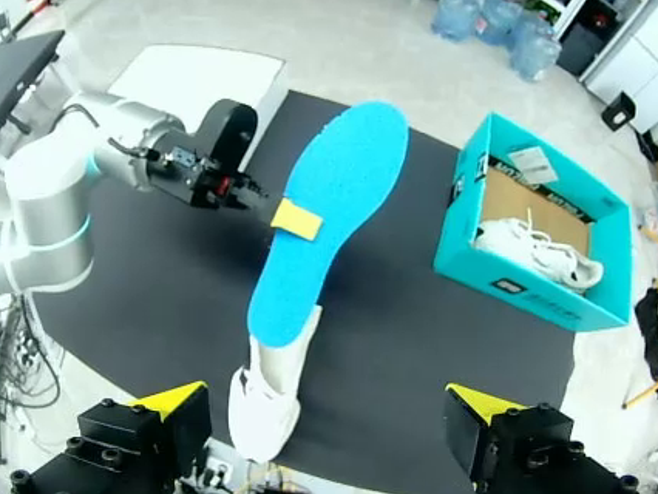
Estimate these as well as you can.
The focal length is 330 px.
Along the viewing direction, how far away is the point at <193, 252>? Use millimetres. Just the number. 558
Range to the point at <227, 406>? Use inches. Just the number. 18.9
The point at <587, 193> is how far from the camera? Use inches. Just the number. 21.7
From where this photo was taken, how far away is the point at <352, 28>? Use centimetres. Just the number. 188.3
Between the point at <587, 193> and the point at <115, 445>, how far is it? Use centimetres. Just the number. 82.1
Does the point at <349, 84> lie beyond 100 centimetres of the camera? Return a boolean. True
